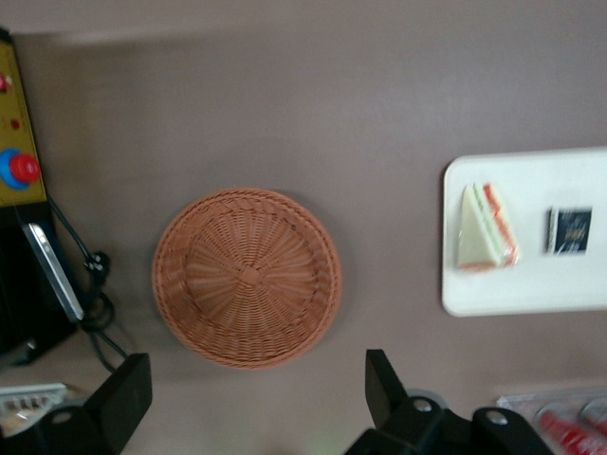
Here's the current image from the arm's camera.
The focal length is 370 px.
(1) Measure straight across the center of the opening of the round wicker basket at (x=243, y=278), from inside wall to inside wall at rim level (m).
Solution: 0.275 m.
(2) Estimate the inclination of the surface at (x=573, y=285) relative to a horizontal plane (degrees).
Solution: 0°.
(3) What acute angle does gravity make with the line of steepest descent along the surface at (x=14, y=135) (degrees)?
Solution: 3°.
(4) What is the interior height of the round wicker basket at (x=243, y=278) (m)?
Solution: 0.045 m.
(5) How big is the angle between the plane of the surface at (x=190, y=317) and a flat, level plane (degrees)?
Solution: 56°.
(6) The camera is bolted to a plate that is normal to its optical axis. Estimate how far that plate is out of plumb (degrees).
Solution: 80°.
